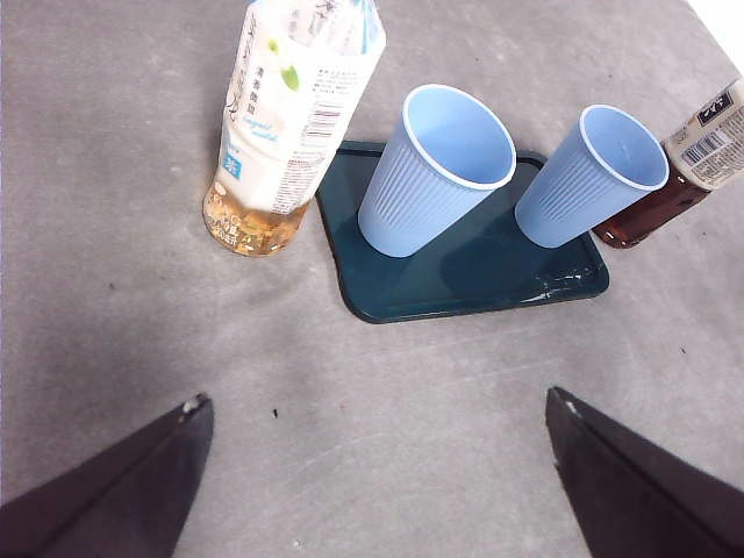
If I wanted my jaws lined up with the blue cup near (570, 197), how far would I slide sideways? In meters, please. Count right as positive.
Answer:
0.150
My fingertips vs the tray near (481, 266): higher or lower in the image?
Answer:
lower
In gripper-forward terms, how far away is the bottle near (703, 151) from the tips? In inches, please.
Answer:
12.9
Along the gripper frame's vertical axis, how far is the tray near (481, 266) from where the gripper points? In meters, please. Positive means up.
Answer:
-0.071
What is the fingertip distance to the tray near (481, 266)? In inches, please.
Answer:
12.8
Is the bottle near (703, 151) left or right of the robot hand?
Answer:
right
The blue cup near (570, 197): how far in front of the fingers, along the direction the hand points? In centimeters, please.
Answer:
31.5
